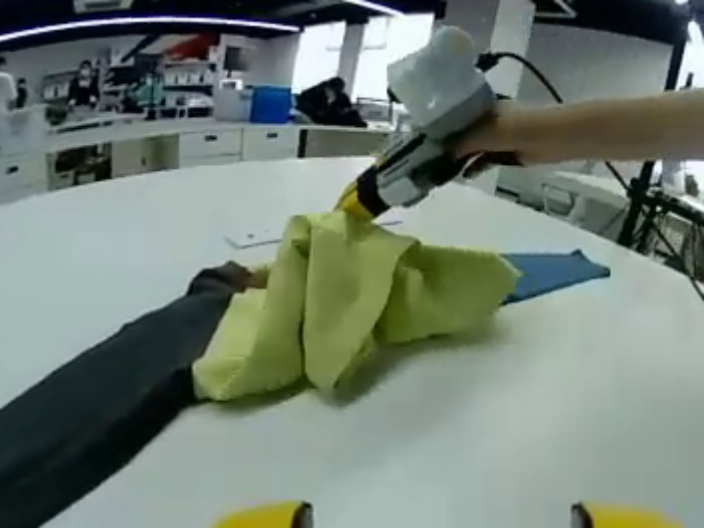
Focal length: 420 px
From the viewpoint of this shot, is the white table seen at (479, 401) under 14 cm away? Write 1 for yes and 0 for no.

0

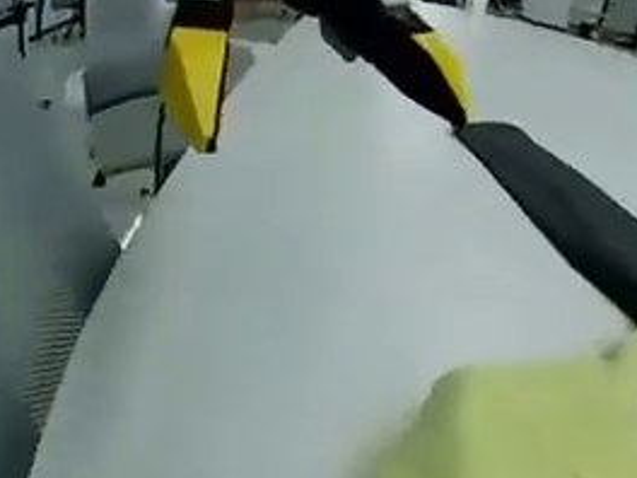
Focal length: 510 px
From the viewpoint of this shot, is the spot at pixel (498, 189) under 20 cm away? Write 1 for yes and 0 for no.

0

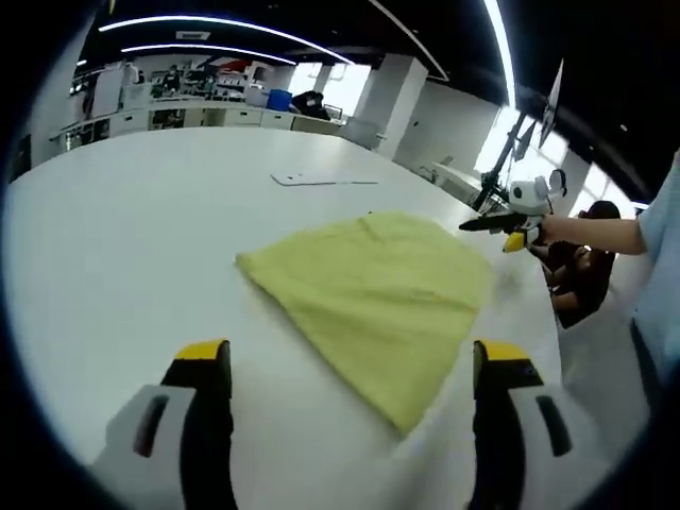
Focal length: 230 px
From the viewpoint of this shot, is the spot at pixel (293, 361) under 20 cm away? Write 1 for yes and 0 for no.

1

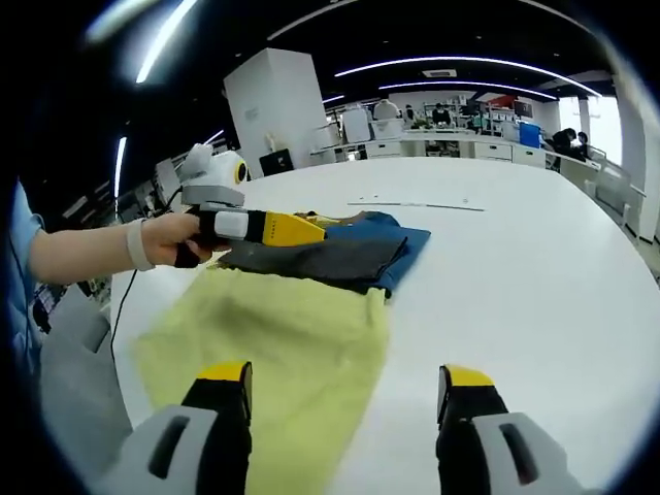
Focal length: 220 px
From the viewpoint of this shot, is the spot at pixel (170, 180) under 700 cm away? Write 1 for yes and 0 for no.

1

